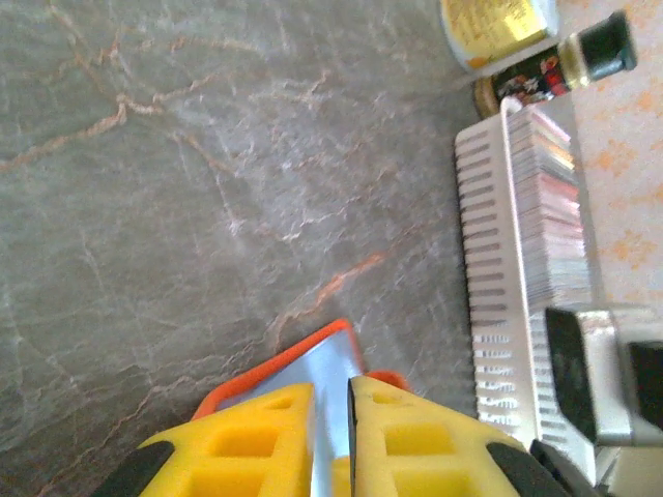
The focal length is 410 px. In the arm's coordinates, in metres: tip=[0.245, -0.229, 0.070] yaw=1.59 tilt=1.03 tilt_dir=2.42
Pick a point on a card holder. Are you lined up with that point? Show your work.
Card holder: at (271, 367)
Spot straight below the gripper: (198, 384)
Gap right in the image ~ 0.029 m
Gap up in the image ~ 0.004 m
Image right, in the arm's axes = (cos(yaw), sin(yaw)) = (cos(1.59), sin(1.59)) = (-0.019, 1.000)
Image up, in the arm's axes = (-sin(yaw), cos(yaw)) = (-1.000, -0.019)
Move = gap right * image right + gap up * image up = 0.029 * (-0.019, 1.000) + 0.004 * (-1.000, -0.019) = (-0.005, 0.029) m
Target = tip + move = (0.245, -0.229) + (-0.005, 0.029) = (0.240, -0.200) m
Distance to move = sqrt((-0.005)**2 + 0.029**2) = 0.029 m
Lined up (within 0.02 m)? 0.029 >= 0.02, so no
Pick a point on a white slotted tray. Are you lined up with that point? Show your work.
White slotted tray: at (487, 238)
Spot straight below the gripper: (198, 384)
Gap right in the image ~ 0.186 m
Gap up in the image ~ 0.077 m
Image right, in the arm's axes = (cos(yaw), sin(yaw)) = (cos(1.59), sin(1.59)) = (-0.019, 1.000)
Image up, in the arm's axes = (-sin(yaw), cos(yaw)) = (-1.000, -0.019)
Move = gap right * image right + gap up * image up = 0.186 * (-0.019, 1.000) + 0.077 * (-1.000, -0.019) = (-0.081, 0.185) m
Target = tip + move = (0.245, -0.229) + (-0.081, 0.185) = (0.164, -0.044) m
Distance to move = sqrt((-0.081)**2 + 0.185**2) = 0.202 m
Lined up (within 0.02 m)? 0.202 >= 0.02, so no
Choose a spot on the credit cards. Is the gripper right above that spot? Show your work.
Credit cards: at (549, 198)
Spot straight below the gripper: (198, 384)
Gap right in the image ~ 0.201 m
Gap up in the image ~ 0.100 m
Image right, in the arm's axes = (cos(yaw), sin(yaw)) = (cos(1.59), sin(1.59)) = (-0.019, 1.000)
Image up, in the arm's axes = (-sin(yaw), cos(yaw)) = (-1.000, -0.019)
Move = gap right * image right + gap up * image up = 0.201 * (-0.019, 1.000) + 0.100 * (-1.000, -0.019) = (-0.104, 0.199) m
Target = tip + move = (0.245, -0.229) + (-0.104, 0.199) = (0.141, -0.030) m
Distance to move = sqrt((-0.104)**2 + 0.199**2) = 0.225 m
Lined up (within 0.02 m)? 0.225 >= 0.02, so no
